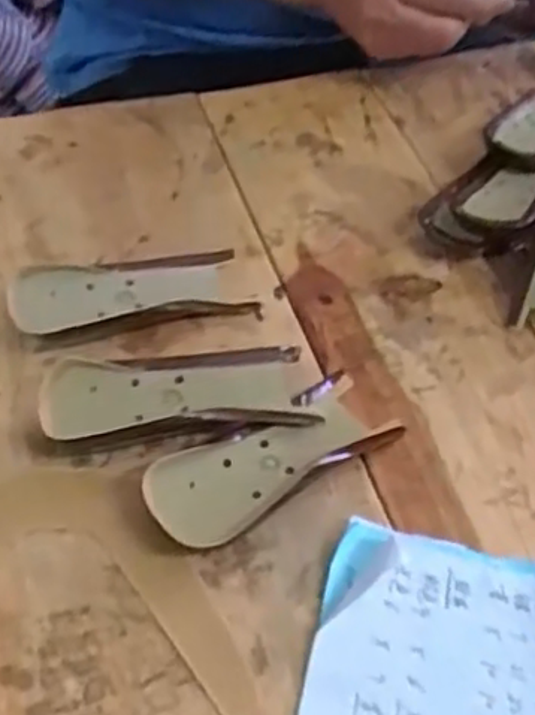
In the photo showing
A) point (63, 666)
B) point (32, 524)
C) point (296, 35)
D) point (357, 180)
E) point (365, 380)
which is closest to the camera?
point (63, 666)

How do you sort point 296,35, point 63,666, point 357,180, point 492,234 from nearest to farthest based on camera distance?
point 63,666
point 492,234
point 357,180
point 296,35

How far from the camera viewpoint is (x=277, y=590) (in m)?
0.368

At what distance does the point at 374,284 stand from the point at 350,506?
14.5cm

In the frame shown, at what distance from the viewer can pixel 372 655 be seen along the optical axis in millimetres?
347

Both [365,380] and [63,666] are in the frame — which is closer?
[63,666]

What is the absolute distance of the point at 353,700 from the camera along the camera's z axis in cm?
33.6

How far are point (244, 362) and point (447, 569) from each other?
0.135 meters

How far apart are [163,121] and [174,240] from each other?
0.104 metres

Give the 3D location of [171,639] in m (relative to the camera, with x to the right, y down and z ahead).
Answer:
(-0.038, 0.112, 0.352)

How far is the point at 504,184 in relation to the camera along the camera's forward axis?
519mm

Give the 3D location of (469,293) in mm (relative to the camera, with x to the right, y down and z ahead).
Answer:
(114, -36, 486)

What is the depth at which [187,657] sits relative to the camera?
1.141 feet

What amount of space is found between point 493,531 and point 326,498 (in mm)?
76

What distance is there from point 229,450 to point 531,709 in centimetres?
16.2

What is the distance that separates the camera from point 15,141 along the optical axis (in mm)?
542

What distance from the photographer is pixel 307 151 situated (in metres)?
0.566

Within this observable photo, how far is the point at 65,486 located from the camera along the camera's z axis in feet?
1.290

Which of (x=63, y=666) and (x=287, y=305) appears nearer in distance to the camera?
(x=63, y=666)

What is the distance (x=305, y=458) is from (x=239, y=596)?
68 mm

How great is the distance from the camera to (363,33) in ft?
1.898

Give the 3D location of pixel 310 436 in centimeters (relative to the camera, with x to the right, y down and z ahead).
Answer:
(2.0, 3.6, 40.4)

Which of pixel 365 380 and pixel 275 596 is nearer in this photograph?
pixel 275 596
